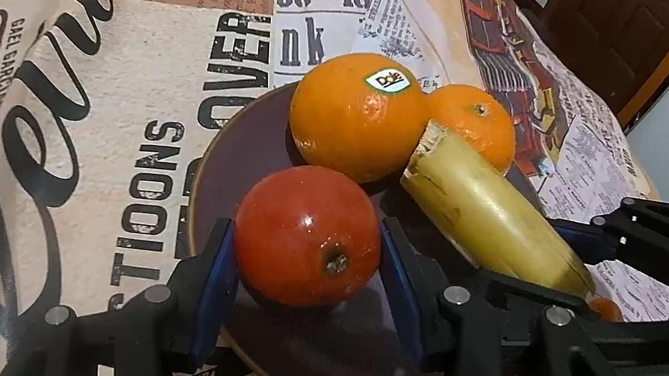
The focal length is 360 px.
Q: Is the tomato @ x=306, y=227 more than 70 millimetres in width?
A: no
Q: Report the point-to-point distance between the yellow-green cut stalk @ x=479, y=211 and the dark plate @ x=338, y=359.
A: about 82 millimetres
